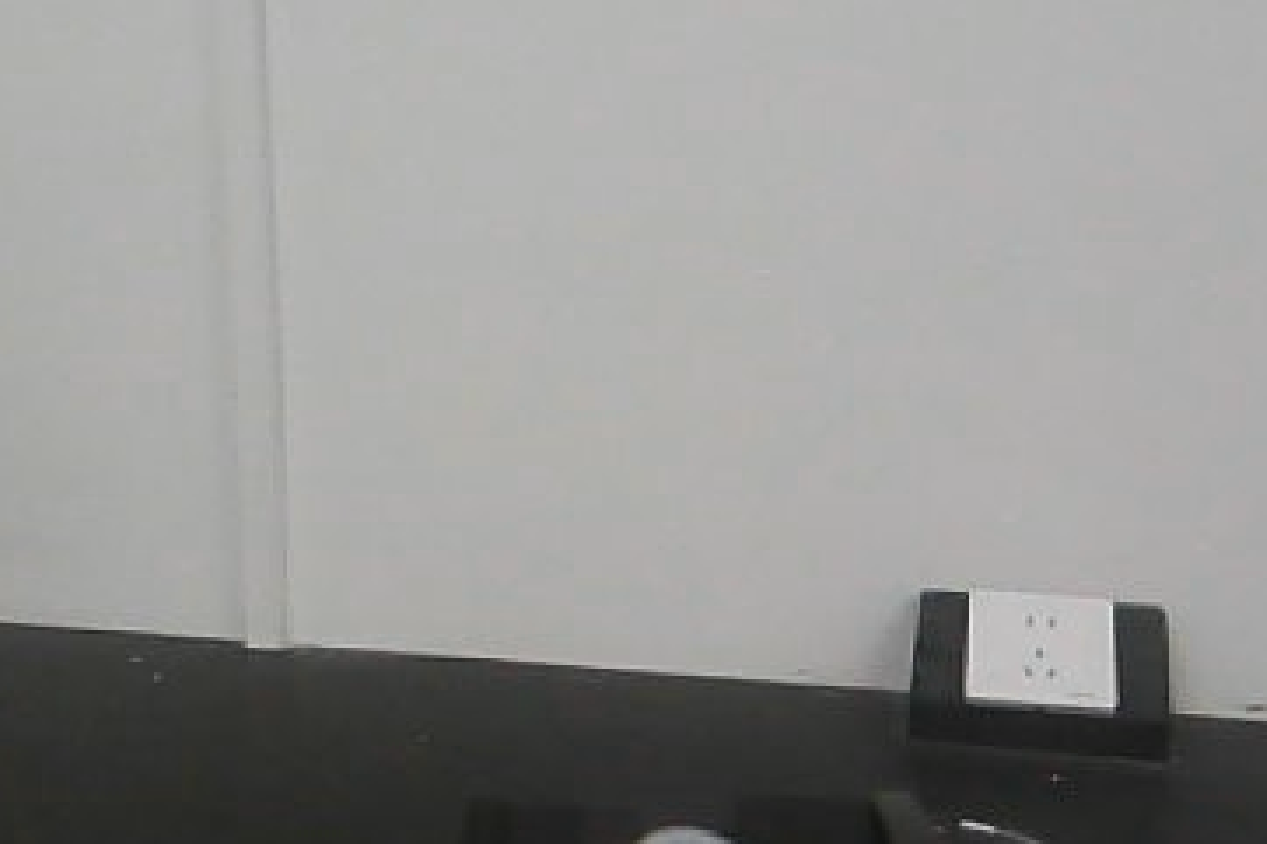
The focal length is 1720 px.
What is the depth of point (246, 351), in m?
1.114
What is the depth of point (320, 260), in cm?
110.1
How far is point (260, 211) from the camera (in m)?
1.096
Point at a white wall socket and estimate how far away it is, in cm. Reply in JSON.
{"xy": [1041, 653], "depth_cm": 102.1}
